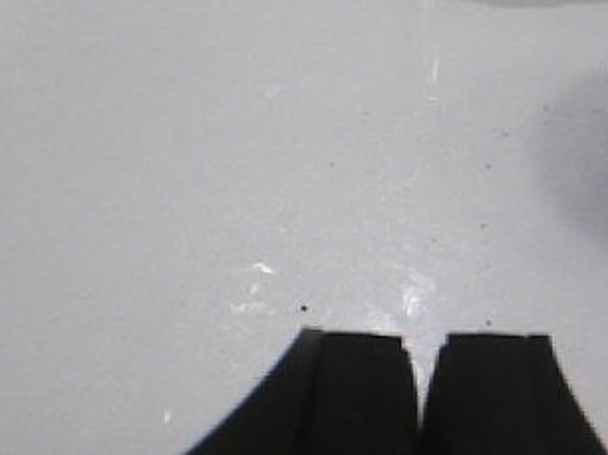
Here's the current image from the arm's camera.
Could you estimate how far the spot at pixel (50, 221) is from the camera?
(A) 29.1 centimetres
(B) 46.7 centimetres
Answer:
(B)
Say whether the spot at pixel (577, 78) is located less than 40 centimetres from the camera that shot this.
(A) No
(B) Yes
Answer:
(A)
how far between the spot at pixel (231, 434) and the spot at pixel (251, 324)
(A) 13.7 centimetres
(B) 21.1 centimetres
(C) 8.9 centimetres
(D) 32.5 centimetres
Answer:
(D)
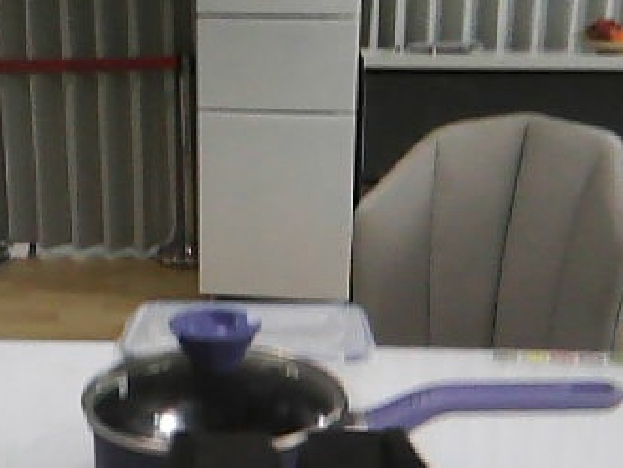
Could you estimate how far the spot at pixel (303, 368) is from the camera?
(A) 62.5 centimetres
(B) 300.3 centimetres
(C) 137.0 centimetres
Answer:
(A)
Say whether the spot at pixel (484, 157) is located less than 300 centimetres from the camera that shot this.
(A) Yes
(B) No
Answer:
(A)
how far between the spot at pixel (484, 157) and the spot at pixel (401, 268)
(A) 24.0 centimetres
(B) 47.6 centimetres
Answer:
(A)
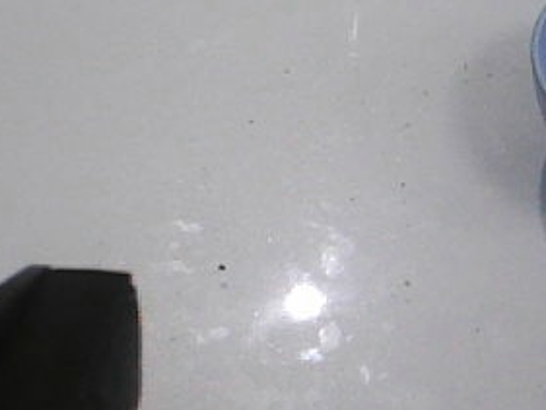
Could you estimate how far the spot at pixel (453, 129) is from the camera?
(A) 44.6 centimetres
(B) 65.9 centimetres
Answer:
(A)
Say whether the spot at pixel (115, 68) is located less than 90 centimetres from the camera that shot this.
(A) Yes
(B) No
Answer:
(A)
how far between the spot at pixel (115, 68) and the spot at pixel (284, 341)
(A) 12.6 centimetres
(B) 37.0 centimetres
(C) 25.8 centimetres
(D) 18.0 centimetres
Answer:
(D)
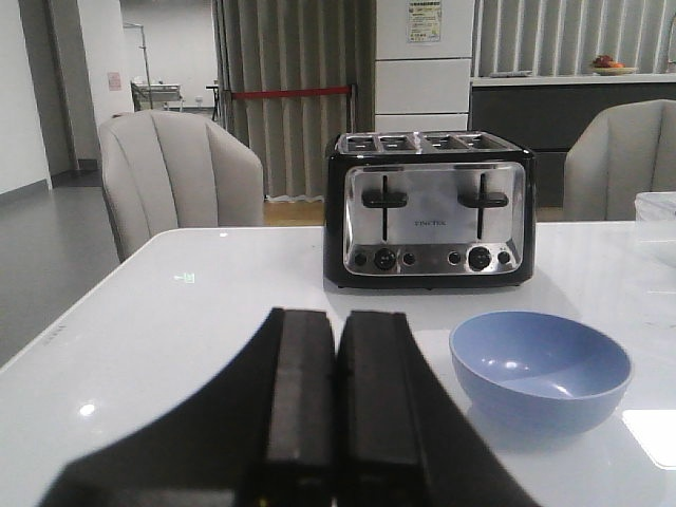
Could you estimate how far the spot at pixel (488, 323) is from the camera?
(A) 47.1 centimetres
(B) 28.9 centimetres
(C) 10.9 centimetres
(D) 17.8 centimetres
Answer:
(A)
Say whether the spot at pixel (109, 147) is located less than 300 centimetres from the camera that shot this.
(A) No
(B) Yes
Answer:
(B)
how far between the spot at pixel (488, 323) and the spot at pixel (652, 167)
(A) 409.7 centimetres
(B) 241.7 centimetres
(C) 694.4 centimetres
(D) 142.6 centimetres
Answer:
(D)
